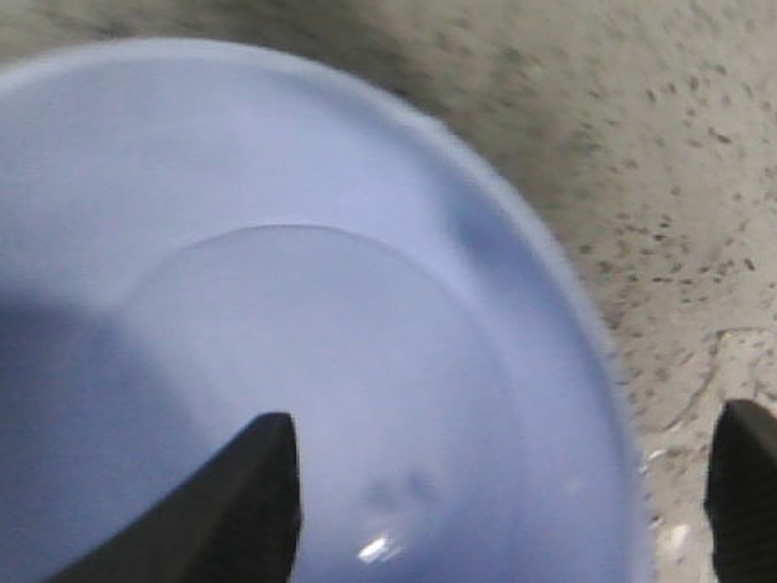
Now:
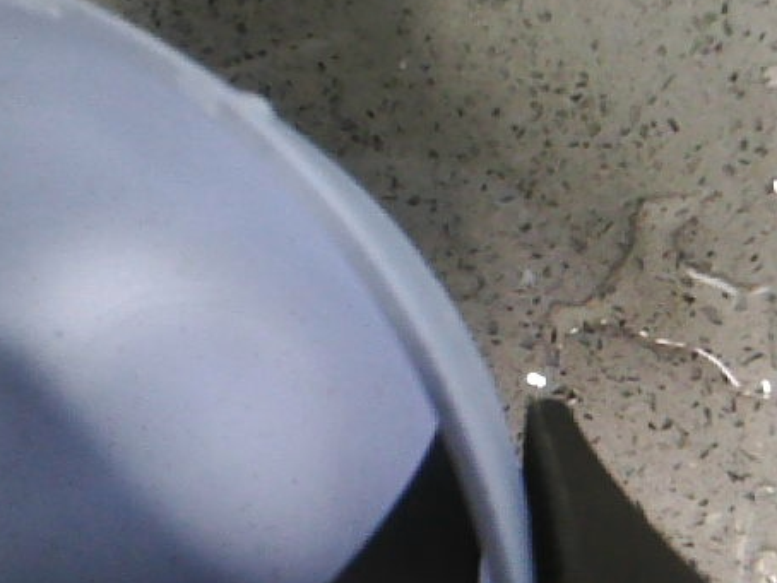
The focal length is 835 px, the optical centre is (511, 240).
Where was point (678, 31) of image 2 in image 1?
[752, 180]
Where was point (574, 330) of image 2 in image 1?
[658, 455]
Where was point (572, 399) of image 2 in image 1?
[656, 520]
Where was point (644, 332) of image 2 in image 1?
hidden
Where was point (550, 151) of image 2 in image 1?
[635, 285]
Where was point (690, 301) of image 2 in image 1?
hidden
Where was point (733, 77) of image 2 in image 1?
out of view
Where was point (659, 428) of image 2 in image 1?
hidden
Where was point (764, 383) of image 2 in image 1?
out of view
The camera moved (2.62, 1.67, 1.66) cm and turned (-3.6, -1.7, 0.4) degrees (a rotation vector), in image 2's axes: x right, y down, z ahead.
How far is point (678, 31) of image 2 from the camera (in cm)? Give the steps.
Match in image 1: (752, 180)
Lens distortion: small
Corrected for the turn = (752, 180) rotated by (3.6, 1.7, -0.4) degrees = (780, 124)
Disparity in x = 780 - 678 = 102 px
Pixels from centre = 780 - 511 = 269 px
Depth = (focal length * move right - pixels from centre * move ahead) / disparity = (835 * 2.62 - 269 * 1.66) / 102 = (2187.7 - 446.54) / 102 = 1741.16 / 102 = 17.1 cm
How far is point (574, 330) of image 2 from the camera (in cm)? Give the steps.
Match in image 1: (658, 455)
Lens distortion: small
Corrected for the turn = (658, 455) rotated by (3.6, 1.7, -0.4) degrees = (683, 400)
Disparity in x = 683 - 574 = 109 px
Pixels from centre = 683 - 511 = 172 px
Depth = (focal length * move right - pixels from centre * move ahead) / disparity = (835 * 2.62 - 172 * 1.66) / 109 = (2187.7 - 285.52) / 109 = 1902.18 / 109 = 17.5 cm
